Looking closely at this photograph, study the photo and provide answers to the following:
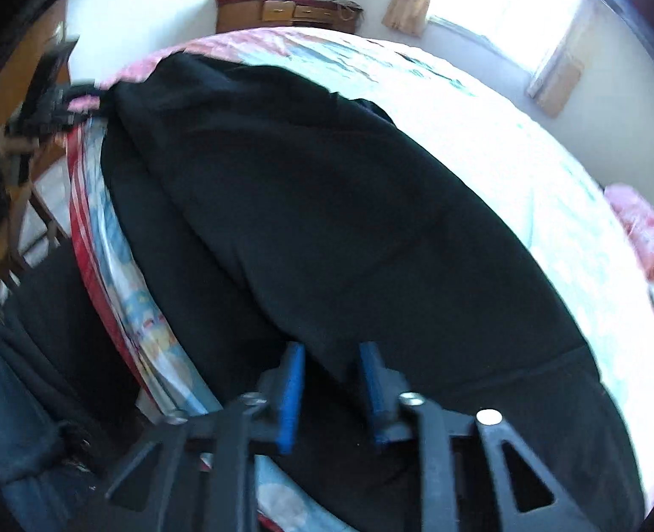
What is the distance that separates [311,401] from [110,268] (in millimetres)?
154

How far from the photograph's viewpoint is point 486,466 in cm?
4.1

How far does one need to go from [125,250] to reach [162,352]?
7.9cm

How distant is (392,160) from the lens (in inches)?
6.47

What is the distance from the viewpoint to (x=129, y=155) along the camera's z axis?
0.170 meters

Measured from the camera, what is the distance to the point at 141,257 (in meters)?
0.131

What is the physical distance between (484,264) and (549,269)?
0.364 feet

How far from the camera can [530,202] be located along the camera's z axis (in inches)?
9.22

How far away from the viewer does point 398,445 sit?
0.057m

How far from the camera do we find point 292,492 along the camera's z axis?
3.46 inches

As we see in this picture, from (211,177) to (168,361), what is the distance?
119 millimetres

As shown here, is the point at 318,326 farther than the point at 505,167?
No

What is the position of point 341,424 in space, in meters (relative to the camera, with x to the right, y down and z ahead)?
(0.007, 0.071, 0.102)

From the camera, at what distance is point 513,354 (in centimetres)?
11.5

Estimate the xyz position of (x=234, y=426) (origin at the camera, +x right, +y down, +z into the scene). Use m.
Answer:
(-0.025, 0.043, 0.059)

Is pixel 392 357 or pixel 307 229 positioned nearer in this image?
pixel 392 357

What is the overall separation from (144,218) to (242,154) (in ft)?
0.266

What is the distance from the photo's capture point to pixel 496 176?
0.799 feet

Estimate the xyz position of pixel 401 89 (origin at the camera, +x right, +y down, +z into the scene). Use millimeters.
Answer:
(121, -293, 347)

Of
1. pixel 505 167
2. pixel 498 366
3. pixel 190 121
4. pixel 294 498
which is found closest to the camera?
pixel 294 498

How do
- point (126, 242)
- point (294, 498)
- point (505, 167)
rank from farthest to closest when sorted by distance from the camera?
point (505, 167), point (126, 242), point (294, 498)

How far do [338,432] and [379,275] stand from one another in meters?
0.082

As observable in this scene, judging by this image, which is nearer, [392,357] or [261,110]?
[392,357]
